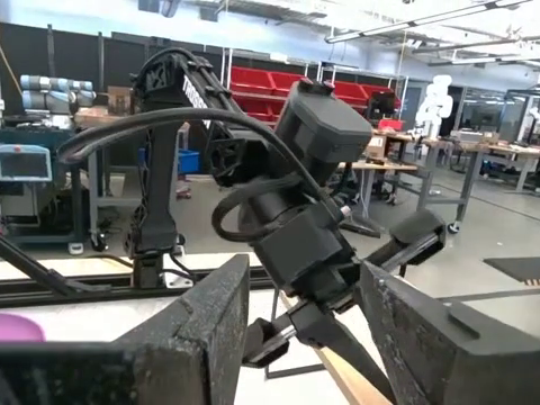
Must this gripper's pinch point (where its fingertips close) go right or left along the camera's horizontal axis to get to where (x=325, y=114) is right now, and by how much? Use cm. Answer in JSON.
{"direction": "right", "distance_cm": 3.2}

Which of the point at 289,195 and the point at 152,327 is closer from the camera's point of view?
the point at 152,327

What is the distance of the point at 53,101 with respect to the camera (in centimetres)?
230.4

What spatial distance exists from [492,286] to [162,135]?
2.883m

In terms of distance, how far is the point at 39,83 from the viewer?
7.300 feet

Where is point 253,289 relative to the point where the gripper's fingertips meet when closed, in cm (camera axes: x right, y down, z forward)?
(-4.1, 15.3, 60.8)

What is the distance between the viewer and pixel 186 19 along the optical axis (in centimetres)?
443.9

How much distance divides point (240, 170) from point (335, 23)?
16.458 ft

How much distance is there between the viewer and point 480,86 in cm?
514.9

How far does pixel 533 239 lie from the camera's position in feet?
12.172

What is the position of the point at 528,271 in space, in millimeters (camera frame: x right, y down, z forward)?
(2115, 568, 2983)

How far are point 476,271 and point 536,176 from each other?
3.211 metres

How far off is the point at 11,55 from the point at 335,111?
456.6 cm

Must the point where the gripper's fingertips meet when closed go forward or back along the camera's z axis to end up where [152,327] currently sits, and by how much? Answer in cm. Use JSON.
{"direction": "back", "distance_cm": 4.6}

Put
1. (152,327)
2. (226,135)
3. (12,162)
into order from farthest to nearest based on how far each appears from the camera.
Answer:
1. (12,162)
2. (226,135)
3. (152,327)

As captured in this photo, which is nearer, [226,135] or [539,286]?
[226,135]

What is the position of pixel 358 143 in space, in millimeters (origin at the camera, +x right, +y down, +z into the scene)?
(65, -43, 268)

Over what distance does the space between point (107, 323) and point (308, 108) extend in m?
0.493

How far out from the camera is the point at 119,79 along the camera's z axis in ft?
12.873

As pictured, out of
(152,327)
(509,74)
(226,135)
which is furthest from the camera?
(509,74)

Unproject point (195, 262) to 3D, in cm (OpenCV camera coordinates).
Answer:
(-16.1, 12.9, 78.0)

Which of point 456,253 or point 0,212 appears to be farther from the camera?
point 456,253

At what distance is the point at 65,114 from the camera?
2.368 meters

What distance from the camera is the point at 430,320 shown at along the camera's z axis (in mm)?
67

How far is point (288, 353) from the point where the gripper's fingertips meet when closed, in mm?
490

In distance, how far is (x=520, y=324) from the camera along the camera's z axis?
2.256 meters

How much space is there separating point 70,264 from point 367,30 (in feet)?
16.161
